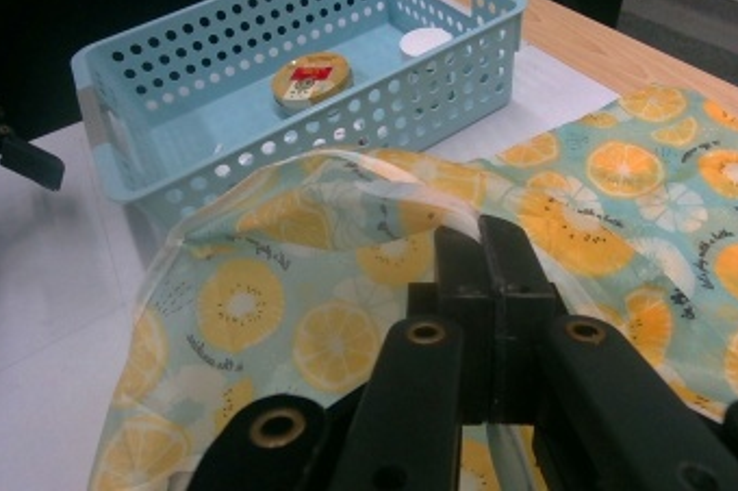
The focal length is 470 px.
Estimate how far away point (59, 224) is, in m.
0.366
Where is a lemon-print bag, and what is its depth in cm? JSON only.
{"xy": [706, 246], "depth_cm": 27.7}
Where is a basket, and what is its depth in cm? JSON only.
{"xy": [189, 124], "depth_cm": 42.3}
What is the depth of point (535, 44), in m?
0.478
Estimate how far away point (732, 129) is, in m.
0.335
